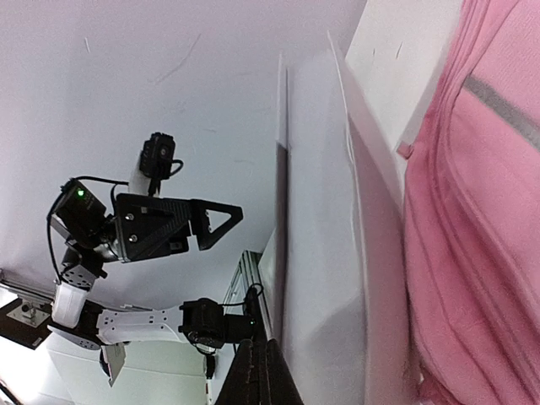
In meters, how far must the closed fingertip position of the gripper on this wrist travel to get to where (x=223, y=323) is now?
0.47

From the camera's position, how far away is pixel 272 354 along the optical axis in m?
0.08

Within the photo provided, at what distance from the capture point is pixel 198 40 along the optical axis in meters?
0.43

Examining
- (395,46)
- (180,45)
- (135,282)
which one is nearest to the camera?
(395,46)

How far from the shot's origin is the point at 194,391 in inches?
70.72

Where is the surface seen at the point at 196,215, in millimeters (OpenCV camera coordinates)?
(-85, 15, 359)

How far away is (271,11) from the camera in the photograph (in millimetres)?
426

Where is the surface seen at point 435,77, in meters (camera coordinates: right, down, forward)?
(0.185, -0.136, 0.256)

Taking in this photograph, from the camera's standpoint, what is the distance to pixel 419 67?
11.14 inches

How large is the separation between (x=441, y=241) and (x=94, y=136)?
1.848 feet

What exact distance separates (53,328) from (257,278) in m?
0.46

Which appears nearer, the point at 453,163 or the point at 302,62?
the point at 453,163

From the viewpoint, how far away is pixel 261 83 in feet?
1.62

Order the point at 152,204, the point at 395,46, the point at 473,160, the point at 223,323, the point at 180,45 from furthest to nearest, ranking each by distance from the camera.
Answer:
the point at 223,323, the point at 180,45, the point at 395,46, the point at 152,204, the point at 473,160

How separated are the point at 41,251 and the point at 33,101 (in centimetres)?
38.5

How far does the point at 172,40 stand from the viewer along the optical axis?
42.5cm

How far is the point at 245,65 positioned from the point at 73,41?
317mm

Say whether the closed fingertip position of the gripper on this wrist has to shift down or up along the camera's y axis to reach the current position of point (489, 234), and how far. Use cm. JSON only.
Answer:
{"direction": "up", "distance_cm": 3.5}

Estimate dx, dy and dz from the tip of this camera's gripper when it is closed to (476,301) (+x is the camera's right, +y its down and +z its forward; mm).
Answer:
(124, 7, 41)

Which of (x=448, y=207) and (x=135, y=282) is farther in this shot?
(x=135, y=282)

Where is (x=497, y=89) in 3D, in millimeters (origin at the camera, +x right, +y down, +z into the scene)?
(136, -67, 122)

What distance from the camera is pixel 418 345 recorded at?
15.0cm

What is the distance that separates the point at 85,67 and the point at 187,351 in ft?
5.36

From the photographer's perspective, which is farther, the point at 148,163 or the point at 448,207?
the point at 148,163

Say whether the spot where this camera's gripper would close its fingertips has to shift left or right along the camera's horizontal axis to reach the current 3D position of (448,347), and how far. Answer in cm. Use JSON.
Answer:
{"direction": "right", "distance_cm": 10.7}

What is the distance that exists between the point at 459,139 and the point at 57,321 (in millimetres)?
655

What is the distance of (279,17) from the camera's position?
43.5cm
